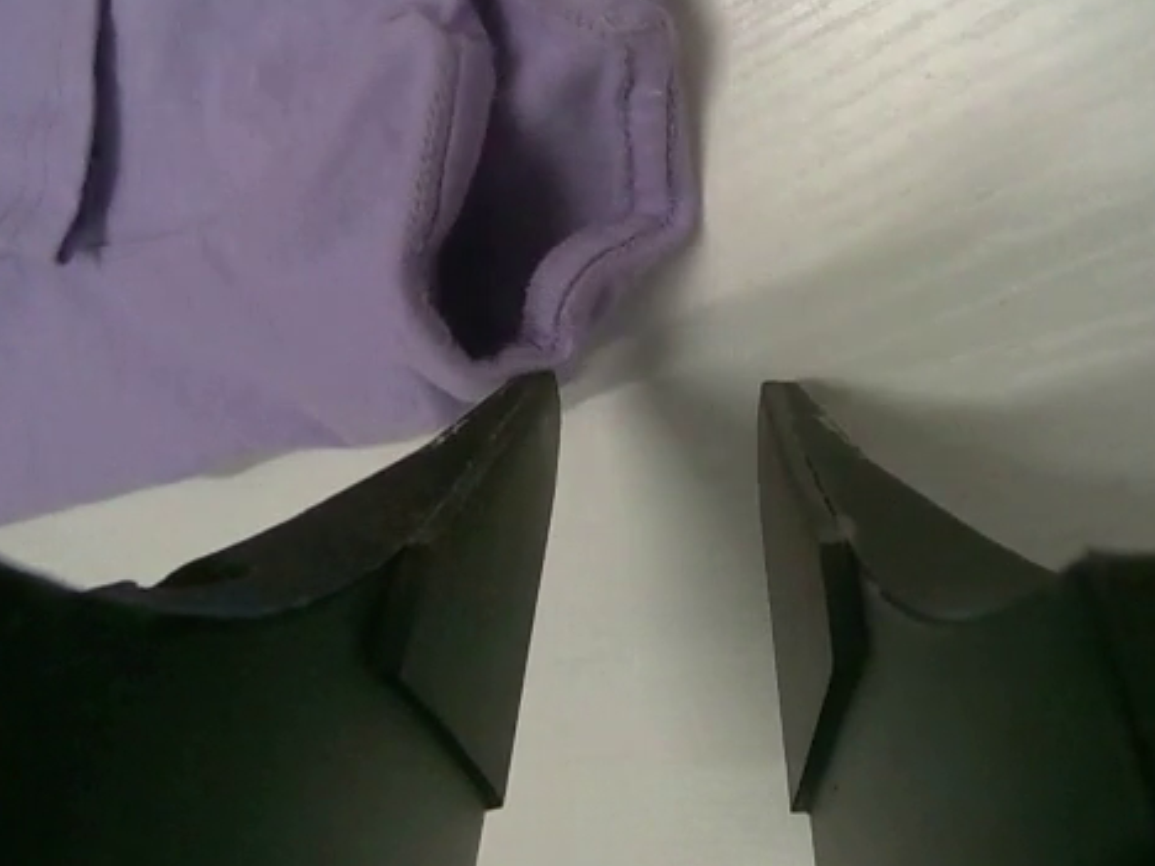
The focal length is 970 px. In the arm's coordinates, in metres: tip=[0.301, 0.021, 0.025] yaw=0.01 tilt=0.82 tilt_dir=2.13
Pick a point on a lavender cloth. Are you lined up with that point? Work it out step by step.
Lavender cloth: at (294, 149)
Where the gripper would land, going straight down: (694, 386)
Error right in the picture ≈ -0.078 m
Error up in the picture ≈ 0.037 m
Picture right, in the arm's axes = (cos(yaw), sin(yaw)) = (cos(0.01), sin(0.01)) = (1.000, 0.010)
Picture up, in the arm's axes = (-sin(yaw), cos(yaw)) = (-0.010, 1.000)
Move = error right * picture right + error up * picture up = -0.078 * (1.000, 0.010) + 0.037 * (-0.010, 1.000) = (-0.078, 0.036) m
Goal = tip + move = (0.301, 0.021) + (-0.078, 0.036) = (0.223, 0.057) m
Length of the move = sqrt((-0.078)^2 + 0.036^2) = 0.086 m
Lined up (within 0.02 m)? 0.086 >= 0.02, so no
